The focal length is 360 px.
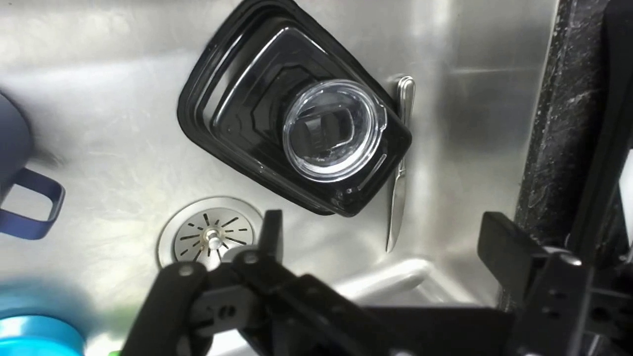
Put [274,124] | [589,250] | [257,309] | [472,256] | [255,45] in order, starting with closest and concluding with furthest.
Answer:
1. [257,309]
2. [255,45]
3. [274,124]
4. [589,250]
5. [472,256]

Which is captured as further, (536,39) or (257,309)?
(536,39)

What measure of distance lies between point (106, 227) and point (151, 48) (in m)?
0.16

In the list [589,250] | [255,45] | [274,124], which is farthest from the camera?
[589,250]

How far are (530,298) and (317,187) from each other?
0.820 ft

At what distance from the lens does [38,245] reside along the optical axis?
306 millimetres

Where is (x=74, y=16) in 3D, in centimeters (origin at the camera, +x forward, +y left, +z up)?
(25.4, 16.9, 11.5)

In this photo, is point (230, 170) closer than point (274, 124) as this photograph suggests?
No

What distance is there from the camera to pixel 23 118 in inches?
10.56

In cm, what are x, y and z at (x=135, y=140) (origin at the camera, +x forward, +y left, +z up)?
(30.5, 15.2, 3.3)

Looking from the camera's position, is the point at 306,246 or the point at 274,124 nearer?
the point at 274,124

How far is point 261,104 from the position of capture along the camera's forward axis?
28.2cm

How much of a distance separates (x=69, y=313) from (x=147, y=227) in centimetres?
10.9

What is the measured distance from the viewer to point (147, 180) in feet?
1.06

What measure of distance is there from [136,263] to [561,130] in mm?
398

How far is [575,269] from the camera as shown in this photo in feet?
0.36

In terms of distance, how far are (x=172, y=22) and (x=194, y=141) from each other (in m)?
0.10

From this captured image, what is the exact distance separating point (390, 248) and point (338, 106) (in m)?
0.24

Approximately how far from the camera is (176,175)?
331 millimetres

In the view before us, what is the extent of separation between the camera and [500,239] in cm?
14.5

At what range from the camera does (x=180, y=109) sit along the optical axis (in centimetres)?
30.5

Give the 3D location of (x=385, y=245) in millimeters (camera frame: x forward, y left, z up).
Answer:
(474, -90, -86)

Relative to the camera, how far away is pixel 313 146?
0.31 m
